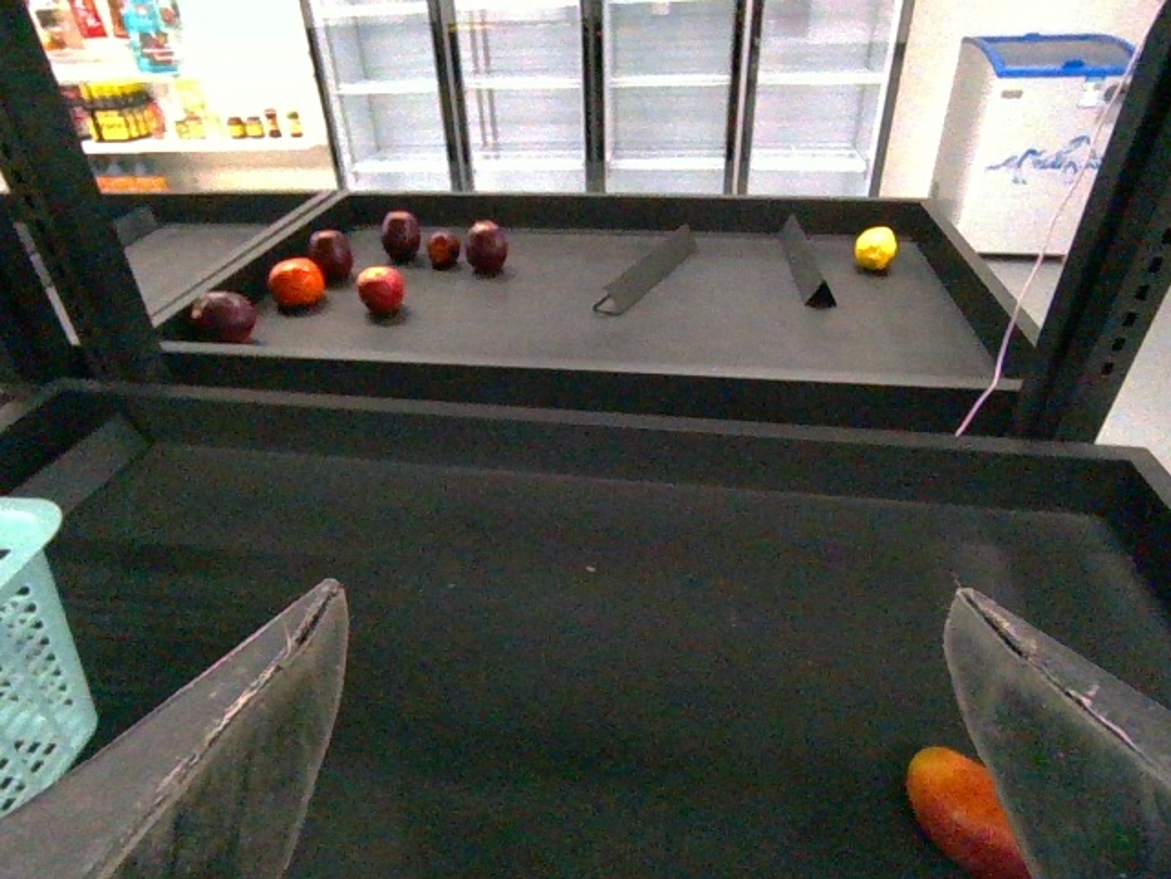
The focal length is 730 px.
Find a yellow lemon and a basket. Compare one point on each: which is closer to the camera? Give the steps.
Yellow lemon: pixel (877, 248), depth ≈ 132.4 cm
Basket: pixel (28, 641), depth ≈ 46.7 cm
Depths: 46.7 < 132.4
Answer: basket
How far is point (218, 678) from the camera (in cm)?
7.4
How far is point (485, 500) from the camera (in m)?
0.808
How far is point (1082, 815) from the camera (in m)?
0.079
